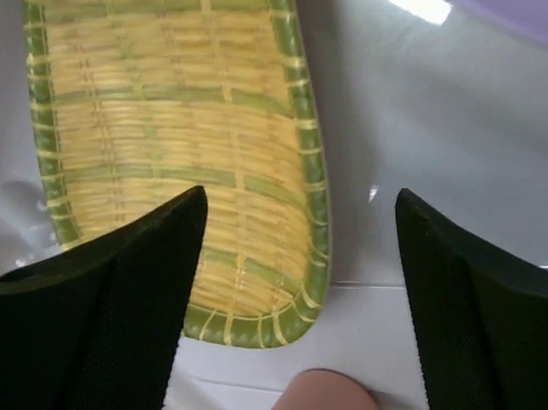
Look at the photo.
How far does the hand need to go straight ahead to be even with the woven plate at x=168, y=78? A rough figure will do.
Close to 8 cm.
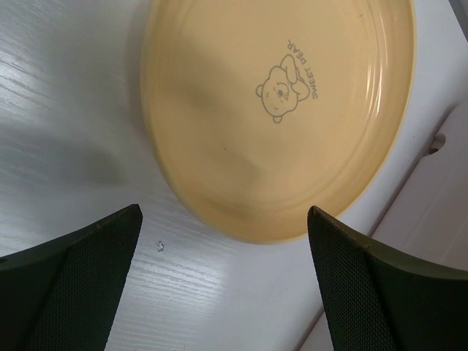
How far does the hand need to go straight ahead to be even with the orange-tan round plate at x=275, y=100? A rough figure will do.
Close to 8 cm.
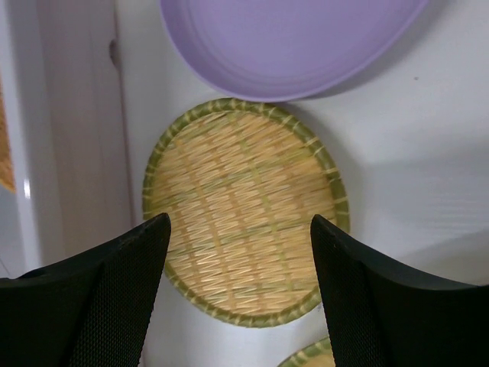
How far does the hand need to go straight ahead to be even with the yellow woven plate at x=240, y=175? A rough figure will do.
Close to 7 cm.
